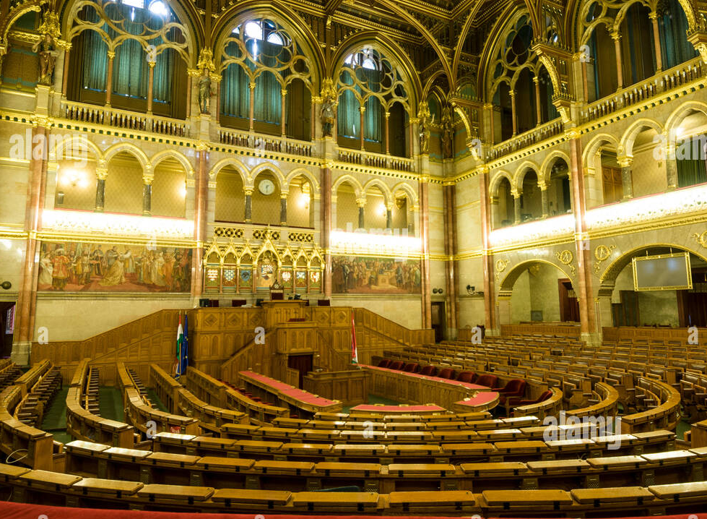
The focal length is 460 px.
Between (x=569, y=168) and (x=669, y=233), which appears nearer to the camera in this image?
(x=669, y=233)

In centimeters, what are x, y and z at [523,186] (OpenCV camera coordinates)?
(790, -334, 2116)

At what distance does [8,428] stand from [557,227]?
17675 millimetres

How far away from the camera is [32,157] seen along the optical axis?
15627 millimetres

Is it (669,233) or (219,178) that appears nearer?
(669,233)

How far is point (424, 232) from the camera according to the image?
21.7m

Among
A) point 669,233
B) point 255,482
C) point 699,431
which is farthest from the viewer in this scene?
point 669,233

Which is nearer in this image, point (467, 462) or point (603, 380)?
point (467, 462)

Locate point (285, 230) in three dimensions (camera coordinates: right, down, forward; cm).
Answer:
(-281, -119, 1933)

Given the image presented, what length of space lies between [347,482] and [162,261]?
49.1 feet

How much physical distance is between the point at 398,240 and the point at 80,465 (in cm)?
1806

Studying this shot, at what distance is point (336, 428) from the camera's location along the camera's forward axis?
5.65 metres

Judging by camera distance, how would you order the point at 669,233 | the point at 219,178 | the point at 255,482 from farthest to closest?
the point at 219,178 > the point at 669,233 > the point at 255,482

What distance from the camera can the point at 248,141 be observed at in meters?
19.2

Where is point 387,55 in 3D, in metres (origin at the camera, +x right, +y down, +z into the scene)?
(1.68, -9.89, 22.66)

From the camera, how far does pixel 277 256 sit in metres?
18.8

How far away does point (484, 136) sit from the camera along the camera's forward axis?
2139cm

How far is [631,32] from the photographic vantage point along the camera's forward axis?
16796 mm

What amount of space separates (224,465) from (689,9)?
16.5 m

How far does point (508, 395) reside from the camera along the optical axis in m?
9.66

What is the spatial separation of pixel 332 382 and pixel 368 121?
1451cm

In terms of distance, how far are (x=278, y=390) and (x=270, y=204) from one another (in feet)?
42.2

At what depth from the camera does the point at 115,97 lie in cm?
1835
